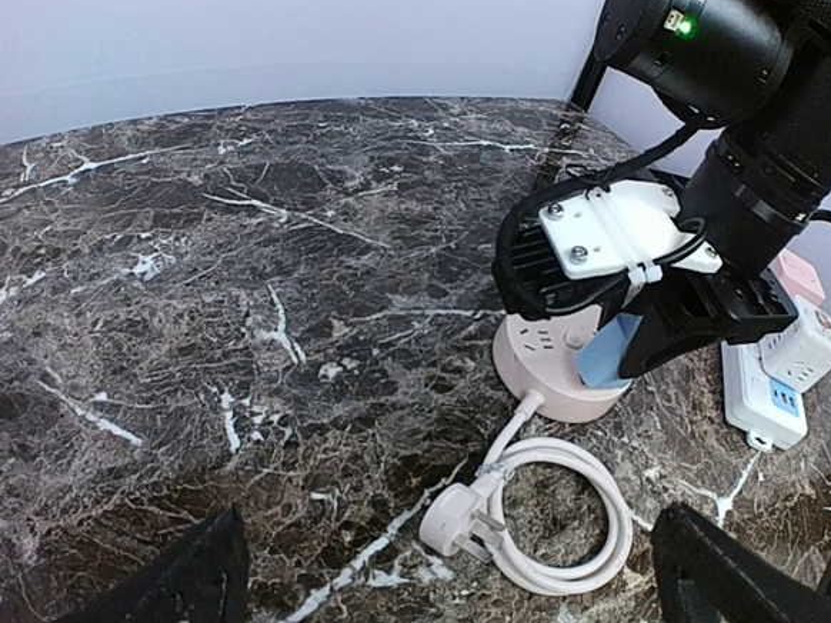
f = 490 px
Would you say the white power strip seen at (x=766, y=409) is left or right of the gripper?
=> Right!
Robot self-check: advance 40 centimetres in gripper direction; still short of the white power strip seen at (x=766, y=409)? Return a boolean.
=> false
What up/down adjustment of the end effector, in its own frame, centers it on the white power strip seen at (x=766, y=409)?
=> Down by 14.0 centimetres
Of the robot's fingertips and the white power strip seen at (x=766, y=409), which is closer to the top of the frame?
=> The white power strip seen at (x=766, y=409)
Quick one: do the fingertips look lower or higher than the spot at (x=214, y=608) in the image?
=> Higher
